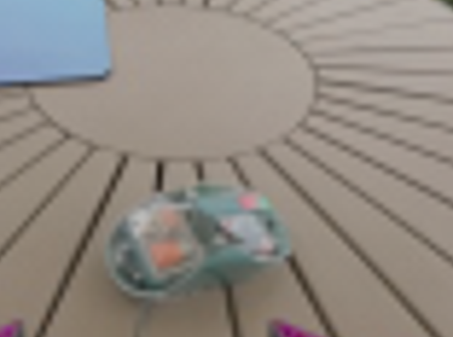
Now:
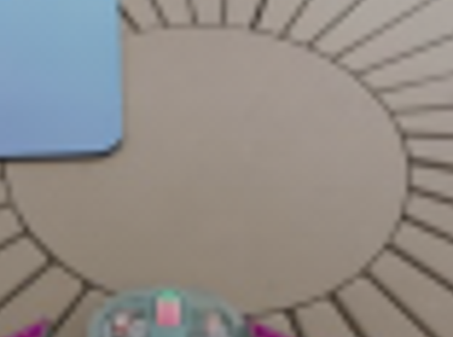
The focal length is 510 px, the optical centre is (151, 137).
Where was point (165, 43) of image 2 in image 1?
[138, 17]
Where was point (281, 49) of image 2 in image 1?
[226, 19]
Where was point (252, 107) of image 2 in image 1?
[203, 52]
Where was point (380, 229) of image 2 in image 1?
[295, 117]
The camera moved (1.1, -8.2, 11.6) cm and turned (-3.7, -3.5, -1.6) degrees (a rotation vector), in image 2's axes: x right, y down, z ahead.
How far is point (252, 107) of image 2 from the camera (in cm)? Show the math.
In image 1: (203, 52)
Lens distortion: small
With the camera's turn undone = (203, 52) rotated by (3.7, 3.5, 1.6) degrees = (238, 19)
Parallax in y = 19 − 107 = -88 px
Pixels from centre = 19 − 137 = -118 px
Depth = (focal length × move down − pixels from centre × move ahead) ÷ parallax = (510 × (-8.2) − (-118) × 11.6) ÷ (-88) = (-4182 − (-1368.8)) ÷ (-88) = -2813.2 ÷ (-88) = 32.0 cm
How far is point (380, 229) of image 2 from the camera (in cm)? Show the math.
In image 1: (295, 117)
Lens distortion: too large to triangulate
Depth by eye ≈ 24.2 cm
